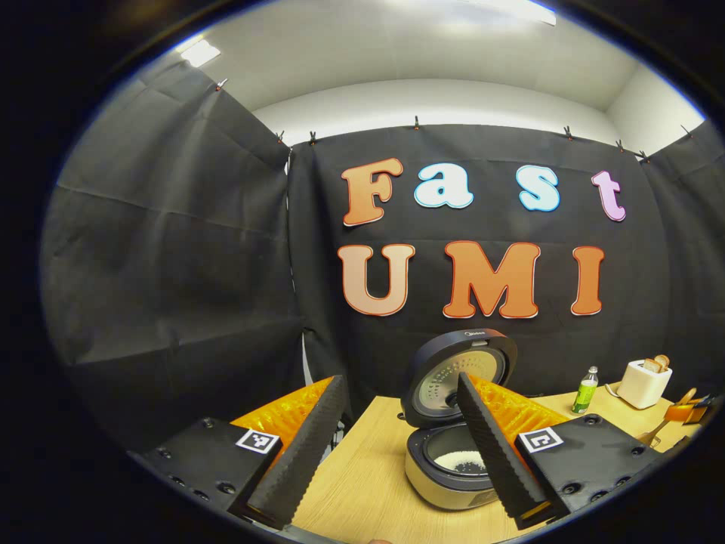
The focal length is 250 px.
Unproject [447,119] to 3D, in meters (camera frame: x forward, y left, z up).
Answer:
(0.936, -0.392, 0.888)

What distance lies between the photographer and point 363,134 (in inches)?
41.36

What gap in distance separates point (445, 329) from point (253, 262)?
31.62 inches

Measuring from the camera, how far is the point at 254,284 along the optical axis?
0.87 meters

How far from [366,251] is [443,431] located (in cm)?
79.7

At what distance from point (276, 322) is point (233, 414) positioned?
1.536 feet

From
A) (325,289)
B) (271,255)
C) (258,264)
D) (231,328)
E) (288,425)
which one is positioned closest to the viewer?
(288,425)

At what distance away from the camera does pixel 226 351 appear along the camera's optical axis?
0.66m

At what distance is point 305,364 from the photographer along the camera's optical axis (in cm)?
109.5

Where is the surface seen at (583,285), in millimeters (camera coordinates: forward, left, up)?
(662, -871, -55)

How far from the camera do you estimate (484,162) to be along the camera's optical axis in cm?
84.4

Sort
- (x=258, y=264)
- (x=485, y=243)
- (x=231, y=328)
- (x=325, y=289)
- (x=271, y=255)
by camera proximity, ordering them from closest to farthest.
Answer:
1. (x=231, y=328)
2. (x=485, y=243)
3. (x=258, y=264)
4. (x=271, y=255)
5. (x=325, y=289)

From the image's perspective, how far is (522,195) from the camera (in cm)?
78.1

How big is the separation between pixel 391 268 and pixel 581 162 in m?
1.10

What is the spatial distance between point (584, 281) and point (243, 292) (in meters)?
1.32

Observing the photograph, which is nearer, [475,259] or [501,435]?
[501,435]

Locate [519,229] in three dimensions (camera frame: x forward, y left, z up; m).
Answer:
(0.780, -0.603, 0.195)

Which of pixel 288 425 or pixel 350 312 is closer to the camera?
pixel 288 425

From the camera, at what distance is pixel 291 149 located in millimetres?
1161

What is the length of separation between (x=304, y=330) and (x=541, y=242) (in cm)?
112.7

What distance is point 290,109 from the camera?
3.877 feet

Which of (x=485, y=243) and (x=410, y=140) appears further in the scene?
(x=410, y=140)

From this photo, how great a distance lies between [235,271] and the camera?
775 millimetres
